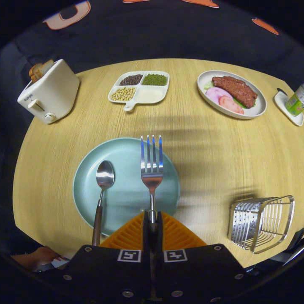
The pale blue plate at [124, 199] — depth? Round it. 24 cm or so.
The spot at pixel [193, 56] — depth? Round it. 43 cm or so.
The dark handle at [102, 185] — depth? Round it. 25 cm or so.
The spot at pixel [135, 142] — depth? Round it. 26 cm or so.
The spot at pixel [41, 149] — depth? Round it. 33 cm or so.
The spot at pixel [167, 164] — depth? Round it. 24 cm or so.
